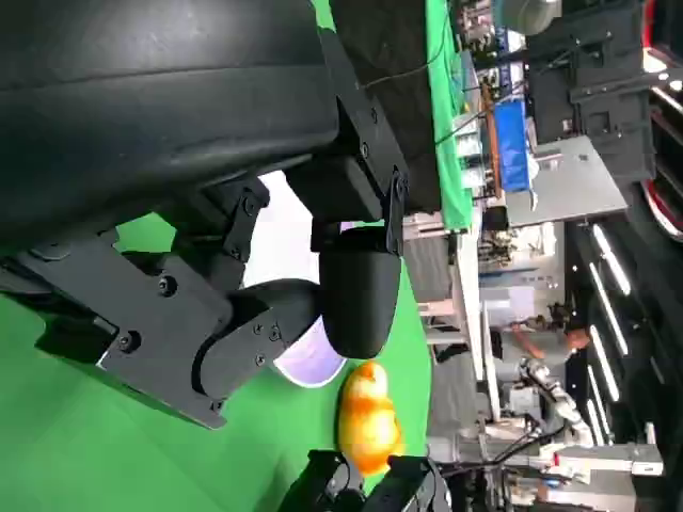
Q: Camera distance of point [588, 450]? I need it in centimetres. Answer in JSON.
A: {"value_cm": 224}
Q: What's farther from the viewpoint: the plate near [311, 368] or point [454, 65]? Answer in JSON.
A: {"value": "point [454, 65]"}
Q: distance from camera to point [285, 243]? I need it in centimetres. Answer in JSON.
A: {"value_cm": 32}
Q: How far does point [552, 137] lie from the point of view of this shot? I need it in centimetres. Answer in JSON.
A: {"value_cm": 228}
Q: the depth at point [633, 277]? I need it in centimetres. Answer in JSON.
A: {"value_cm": 488}
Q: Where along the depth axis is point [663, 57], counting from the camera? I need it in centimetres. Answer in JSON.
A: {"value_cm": 472}
